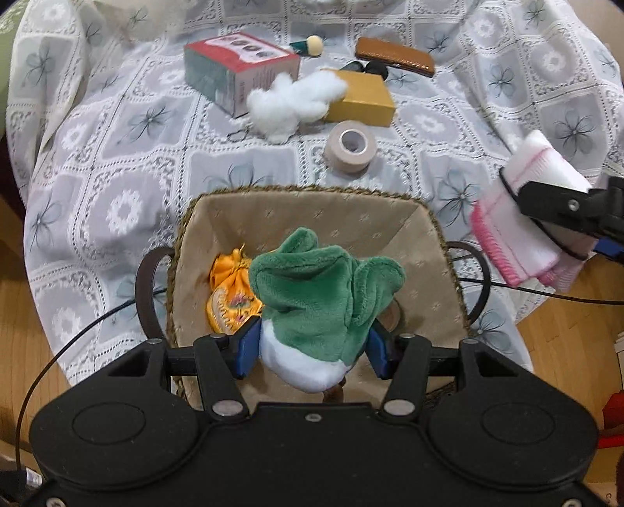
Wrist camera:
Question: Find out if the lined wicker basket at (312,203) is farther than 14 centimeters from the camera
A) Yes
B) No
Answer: A) Yes

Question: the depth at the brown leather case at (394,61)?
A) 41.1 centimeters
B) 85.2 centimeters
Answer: A) 41.1 centimeters

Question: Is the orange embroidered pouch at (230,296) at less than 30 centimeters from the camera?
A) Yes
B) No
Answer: A) Yes

